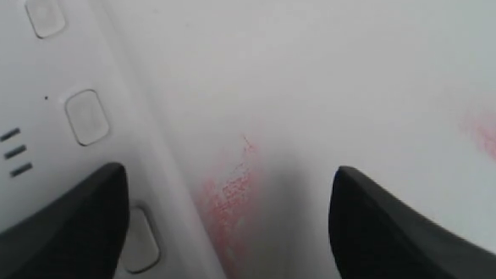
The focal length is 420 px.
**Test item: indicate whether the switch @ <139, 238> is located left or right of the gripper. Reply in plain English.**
The side of the gripper that the switch @ <139, 238> is on is the left.

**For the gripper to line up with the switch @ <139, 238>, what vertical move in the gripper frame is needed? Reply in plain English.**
In the wrist camera image, the vertical offset of the switch @ <139, 238> from the gripper's pointing line is 0.8 centimeters down.

